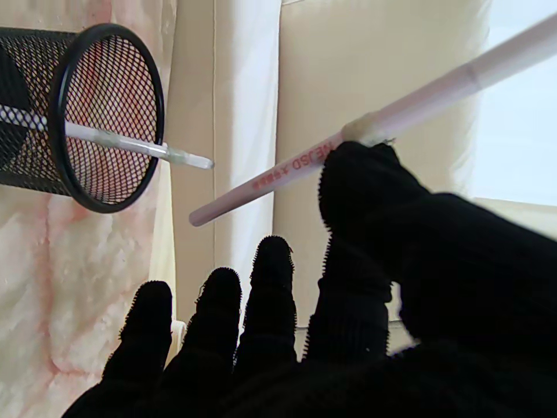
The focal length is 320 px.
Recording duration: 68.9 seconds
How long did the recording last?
68.9 seconds
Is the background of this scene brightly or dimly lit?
brightly
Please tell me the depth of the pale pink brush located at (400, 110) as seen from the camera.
roughly 99 mm
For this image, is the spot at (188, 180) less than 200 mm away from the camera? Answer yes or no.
no
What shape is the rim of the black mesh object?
round
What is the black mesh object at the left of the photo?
a pen holder
